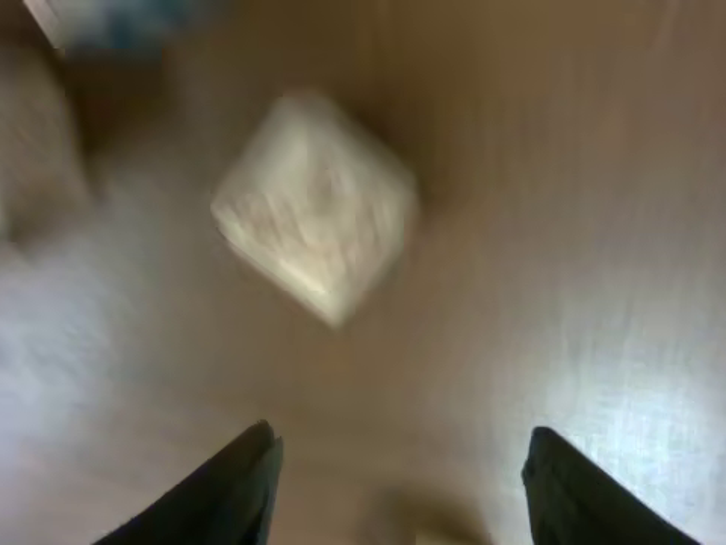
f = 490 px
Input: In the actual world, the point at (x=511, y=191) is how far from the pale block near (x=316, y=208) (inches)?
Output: 2.1
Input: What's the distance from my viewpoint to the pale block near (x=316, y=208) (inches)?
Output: 4.0
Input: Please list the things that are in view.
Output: Pale block-like objects, brown surface, dark gripper fingers
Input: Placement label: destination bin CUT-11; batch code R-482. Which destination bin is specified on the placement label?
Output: Bin CUT-11
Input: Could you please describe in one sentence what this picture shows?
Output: The picture is a blurred view of a brown, slightly shiny surface bearing a pale, block-like object, with other partly visible objects at the edges and two dark gripper fingertips at the bottom.
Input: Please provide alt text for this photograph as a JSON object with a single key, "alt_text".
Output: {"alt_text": "Blurry view of a pale, block-like object on a brown surface, with two dark gripper fingers at the lower edge."}
